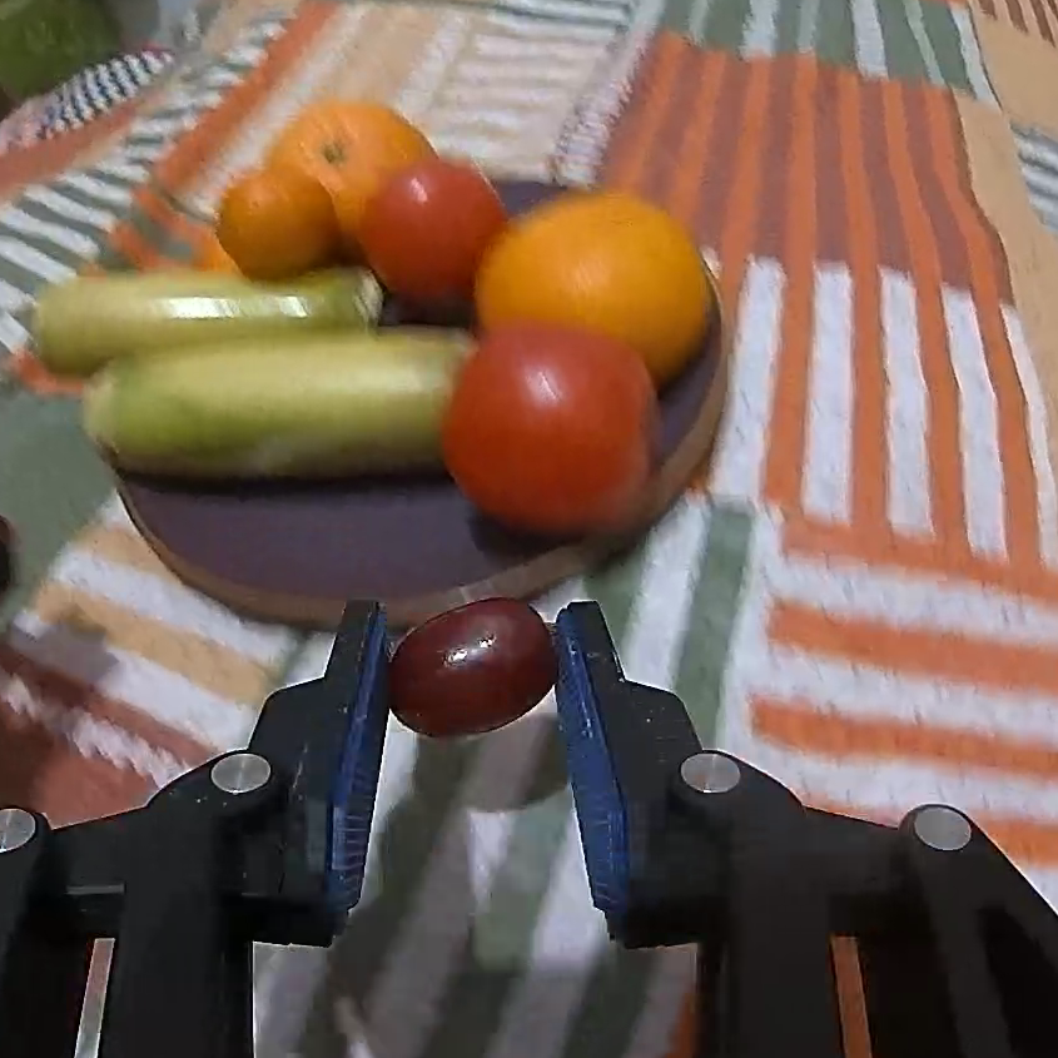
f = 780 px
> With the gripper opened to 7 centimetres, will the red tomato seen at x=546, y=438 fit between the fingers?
yes
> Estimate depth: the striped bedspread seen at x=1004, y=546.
16.5 centimetres
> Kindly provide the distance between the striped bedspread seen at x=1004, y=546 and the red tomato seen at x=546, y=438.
12.8 centimetres
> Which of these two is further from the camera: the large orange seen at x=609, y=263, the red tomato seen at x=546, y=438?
the large orange
